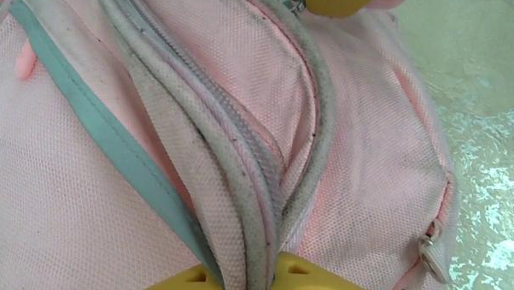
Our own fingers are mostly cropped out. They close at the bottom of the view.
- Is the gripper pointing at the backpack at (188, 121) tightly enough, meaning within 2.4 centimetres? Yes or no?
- no
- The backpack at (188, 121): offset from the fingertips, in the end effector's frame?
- left: 1.5 centimetres; up: 4.3 centimetres; forward: 0.8 centimetres
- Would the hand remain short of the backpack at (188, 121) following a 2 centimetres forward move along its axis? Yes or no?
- no
